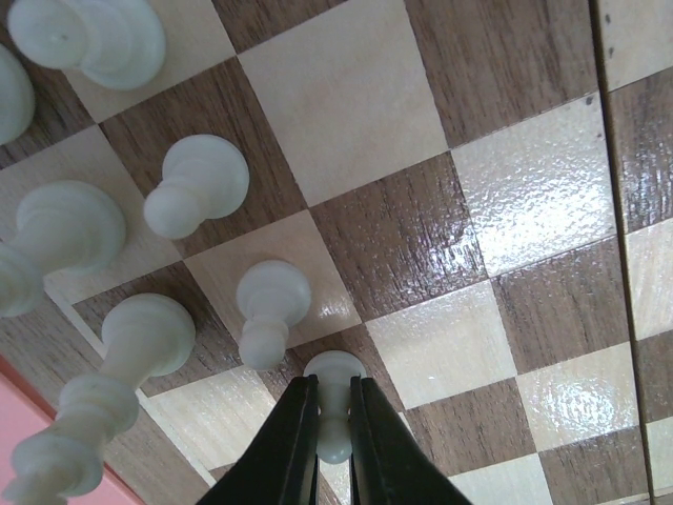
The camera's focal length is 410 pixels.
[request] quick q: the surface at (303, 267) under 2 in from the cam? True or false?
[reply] False
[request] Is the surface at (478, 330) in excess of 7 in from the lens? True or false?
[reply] False
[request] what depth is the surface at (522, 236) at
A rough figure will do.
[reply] 3 in
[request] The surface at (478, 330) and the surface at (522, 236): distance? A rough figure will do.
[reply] 1 in
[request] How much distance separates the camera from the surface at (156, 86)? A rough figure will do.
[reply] 3 in
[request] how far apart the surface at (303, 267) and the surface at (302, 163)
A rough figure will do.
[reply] 1 in
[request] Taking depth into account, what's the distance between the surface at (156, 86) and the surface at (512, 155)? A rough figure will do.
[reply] 3 in
